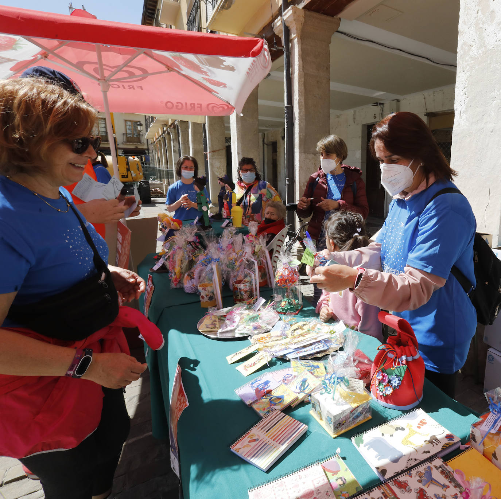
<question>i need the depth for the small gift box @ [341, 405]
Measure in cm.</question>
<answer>Roughly 72.8 cm from the viewpoint.</answer>
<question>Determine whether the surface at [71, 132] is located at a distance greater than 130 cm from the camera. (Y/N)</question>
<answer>N</answer>
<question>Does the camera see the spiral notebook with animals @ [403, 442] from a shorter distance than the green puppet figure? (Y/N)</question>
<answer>Y</answer>
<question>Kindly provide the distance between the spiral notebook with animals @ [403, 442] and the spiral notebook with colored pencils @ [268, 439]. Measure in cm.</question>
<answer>~26.4 cm</answer>
